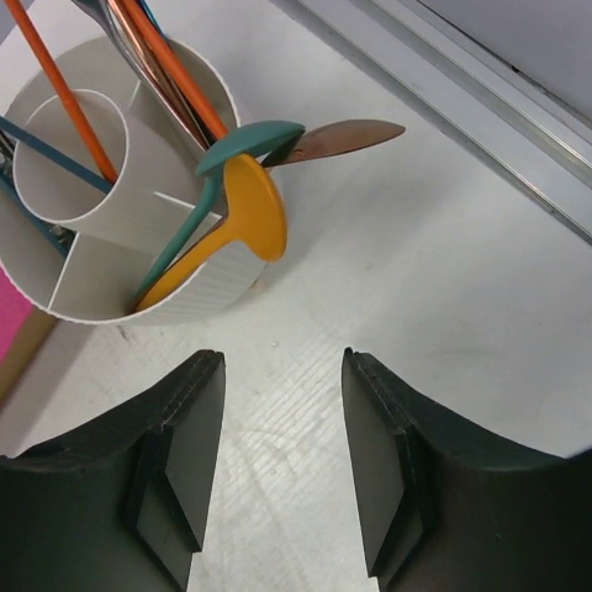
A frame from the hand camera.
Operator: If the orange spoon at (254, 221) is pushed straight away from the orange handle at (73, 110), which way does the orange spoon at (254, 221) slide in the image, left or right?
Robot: right
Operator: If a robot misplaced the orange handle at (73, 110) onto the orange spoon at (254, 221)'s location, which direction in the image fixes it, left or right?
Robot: left
